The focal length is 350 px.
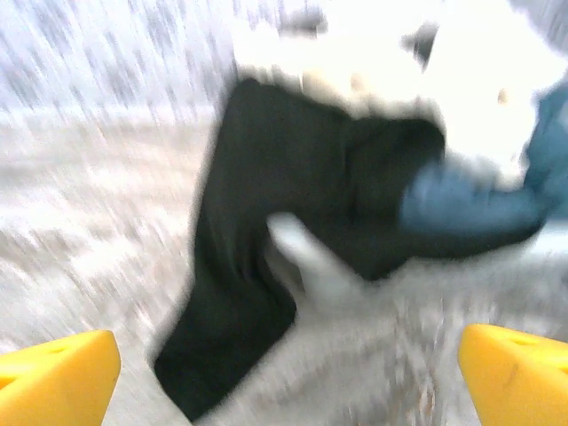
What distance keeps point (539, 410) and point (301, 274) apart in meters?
0.175

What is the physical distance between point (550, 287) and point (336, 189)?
23.5 centimetres

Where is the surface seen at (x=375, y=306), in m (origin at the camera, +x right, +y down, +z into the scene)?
(0.067, 0.069, 0.257)

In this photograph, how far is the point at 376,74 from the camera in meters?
0.226

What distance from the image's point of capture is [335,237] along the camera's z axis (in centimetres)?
15.4

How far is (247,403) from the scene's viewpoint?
0.202 meters

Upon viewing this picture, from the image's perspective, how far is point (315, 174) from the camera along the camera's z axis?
0.168 metres

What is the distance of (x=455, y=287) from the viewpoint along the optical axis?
27.2 centimetres

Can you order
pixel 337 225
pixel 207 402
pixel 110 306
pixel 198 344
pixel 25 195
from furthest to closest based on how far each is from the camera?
pixel 25 195, pixel 110 306, pixel 198 344, pixel 207 402, pixel 337 225

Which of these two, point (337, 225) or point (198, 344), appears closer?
point (337, 225)

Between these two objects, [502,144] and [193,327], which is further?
[193,327]

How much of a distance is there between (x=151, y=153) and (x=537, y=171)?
0.355 metres

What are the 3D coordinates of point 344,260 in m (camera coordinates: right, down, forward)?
(0.026, 0.021, 0.151)

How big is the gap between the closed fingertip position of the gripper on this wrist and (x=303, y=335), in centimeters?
15.1

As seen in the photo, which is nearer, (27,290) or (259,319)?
(259,319)

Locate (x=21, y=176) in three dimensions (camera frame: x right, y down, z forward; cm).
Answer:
(-26.4, -3.7, 34.3)

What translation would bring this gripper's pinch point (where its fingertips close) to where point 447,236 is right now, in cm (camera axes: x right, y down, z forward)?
(7.0, -2.5, 5.8)

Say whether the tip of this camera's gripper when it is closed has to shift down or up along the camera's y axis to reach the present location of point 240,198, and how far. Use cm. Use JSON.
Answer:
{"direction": "up", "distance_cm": 4.3}

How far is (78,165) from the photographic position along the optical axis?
1.184ft

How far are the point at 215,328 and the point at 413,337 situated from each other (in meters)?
0.136

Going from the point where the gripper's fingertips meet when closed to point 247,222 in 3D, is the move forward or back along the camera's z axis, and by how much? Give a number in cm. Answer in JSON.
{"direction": "forward", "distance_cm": 7.4}

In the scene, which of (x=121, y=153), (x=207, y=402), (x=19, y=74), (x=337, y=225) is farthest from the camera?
(x=19, y=74)

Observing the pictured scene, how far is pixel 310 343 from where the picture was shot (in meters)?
0.233

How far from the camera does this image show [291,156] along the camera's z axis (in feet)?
0.584

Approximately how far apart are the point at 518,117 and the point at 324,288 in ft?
0.529

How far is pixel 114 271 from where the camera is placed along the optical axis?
0.266 meters

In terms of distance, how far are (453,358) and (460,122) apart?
0.153 meters
